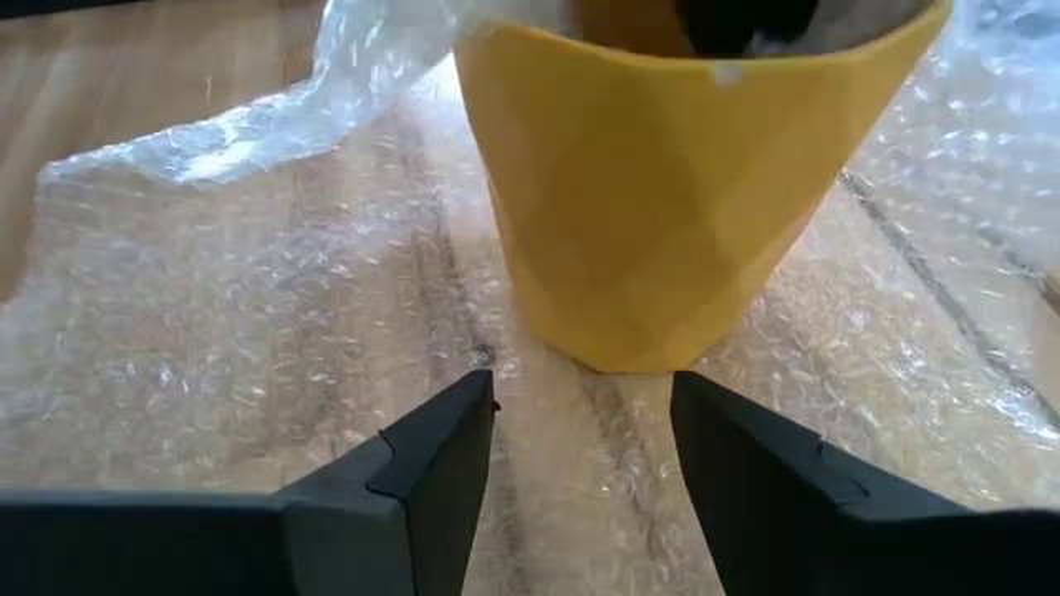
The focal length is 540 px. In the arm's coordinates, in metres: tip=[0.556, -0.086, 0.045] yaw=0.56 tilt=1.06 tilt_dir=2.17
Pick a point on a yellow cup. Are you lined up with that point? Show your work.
Yellow cup: pixel (664, 159)
Going straight down, the gripper lands at: (585, 467)
Error right in the picture ≈ 0.015 m
Error up in the picture ≈ 0.016 m
Picture right, in the arm's axes = (cos(yaw), sin(yaw)) = (cos(0.56), sin(0.56)) = (0.847, 0.531)
Picture up, in the arm's axes = (-sin(yaw), cos(yaw)) = (-0.531, 0.847)
Move = error right * picture right + error up * picture up = 0.015 * (0.847, 0.531) + 0.016 * (-0.531, 0.847) = (0.004, 0.022) m
New position = tip + move = (0.556, -0.086) + (0.004, 0.022) = (0.560, -0.064) m
Distance to move = sqrt(0.004^2 + 0.022^2) = 0.022 m
Lined up (within 0.02 m)? 0.022 >= 0.02, so no
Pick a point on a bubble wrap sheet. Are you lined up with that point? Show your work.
Bubble wrap sheet: pixel (262, 297)
Going straight down, the gripper lands at: (585, 467)
Error right in the picture ≈ -0.100 m
Error up in the picture ≈ 0.057 m
Picture right, in the arm's axes = (cos(yaw), sin(yaw)) = (cos(0.56), sin(0.56)) = (0.847, 0.531)
Picture up, in the arm's axes = (-sin(yaw), cos(yaw)) = (-0.531, 0.847)
Move = error right * picture right + error up * picture up = -0.100 * (0.847, 0.531) + 0.057 * (-0.531, 0.847) = (-0.115, -0.005) m
New position = tip + move = (0.556, -0.086) + (-0.115, -0.005) = (0.441, -0.091) m
Distance to move = sqrt((-0.115)^2 + (-0.005)^2) = 0.115 m
Lined up (within 0.02 m)? 0.115 >= 0.02, so no
